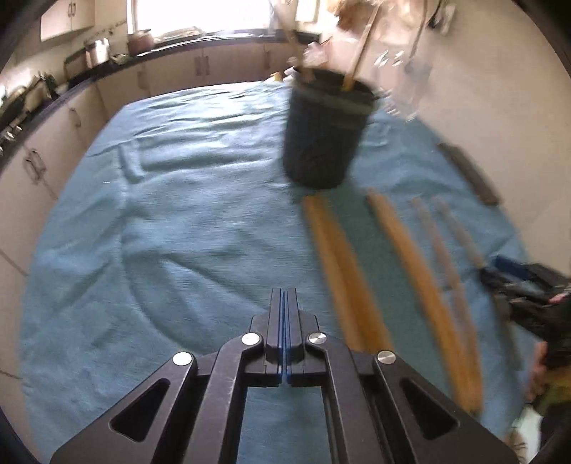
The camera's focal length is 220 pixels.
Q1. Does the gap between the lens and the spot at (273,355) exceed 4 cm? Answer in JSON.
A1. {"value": true}

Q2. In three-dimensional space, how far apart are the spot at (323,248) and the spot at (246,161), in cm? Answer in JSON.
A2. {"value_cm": 12.6}

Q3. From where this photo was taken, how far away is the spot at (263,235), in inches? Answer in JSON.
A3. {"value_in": 6.6}

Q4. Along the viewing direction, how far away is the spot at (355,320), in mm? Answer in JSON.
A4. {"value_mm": 135}

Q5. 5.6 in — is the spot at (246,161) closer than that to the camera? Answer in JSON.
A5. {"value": false}

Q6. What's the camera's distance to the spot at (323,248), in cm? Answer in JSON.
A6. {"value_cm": 16.4}

